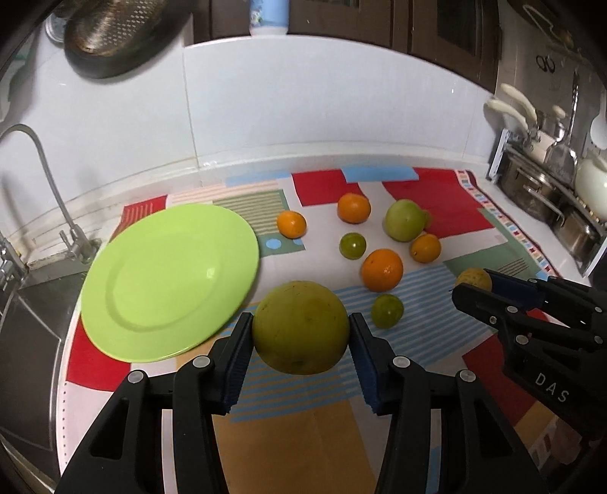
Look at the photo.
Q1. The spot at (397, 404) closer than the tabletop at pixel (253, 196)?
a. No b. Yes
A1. b. Yes

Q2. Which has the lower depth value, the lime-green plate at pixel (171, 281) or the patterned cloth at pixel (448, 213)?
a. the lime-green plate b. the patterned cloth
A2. a. the lime-green plate

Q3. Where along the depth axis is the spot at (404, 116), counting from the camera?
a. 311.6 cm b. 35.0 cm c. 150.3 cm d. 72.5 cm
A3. b. 35.0 cm

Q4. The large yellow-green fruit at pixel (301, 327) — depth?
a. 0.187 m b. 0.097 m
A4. b. 0.097 m

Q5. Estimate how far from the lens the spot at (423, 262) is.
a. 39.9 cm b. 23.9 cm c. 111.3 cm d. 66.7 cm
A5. b. 23.9 cm

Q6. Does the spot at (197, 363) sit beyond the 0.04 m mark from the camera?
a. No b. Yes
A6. b. Yes

